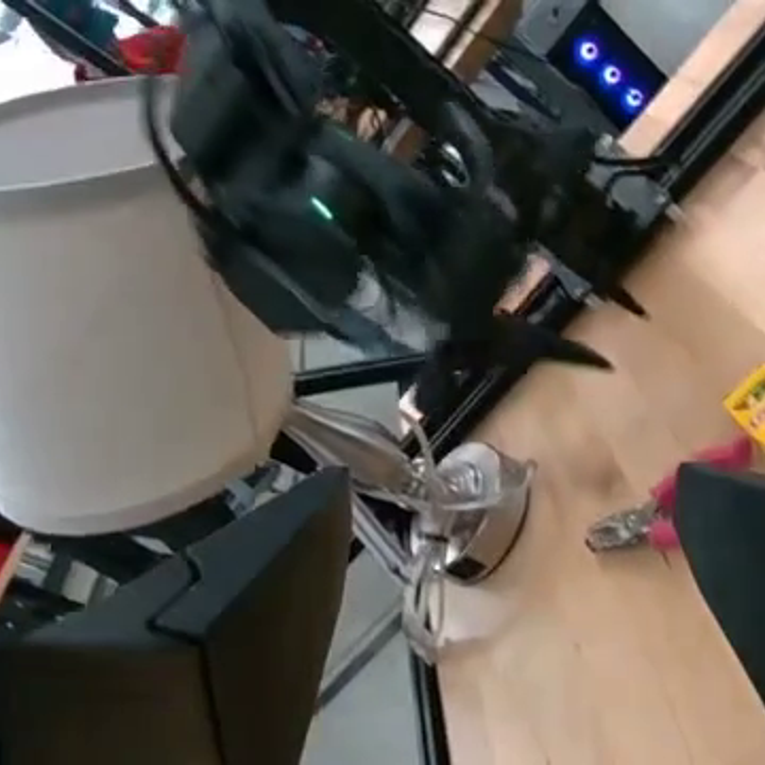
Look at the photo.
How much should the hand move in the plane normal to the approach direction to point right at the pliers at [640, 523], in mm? Right 114 millimetres, then down 201 millimetres.
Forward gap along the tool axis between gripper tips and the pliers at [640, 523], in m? About 0.309 metres.
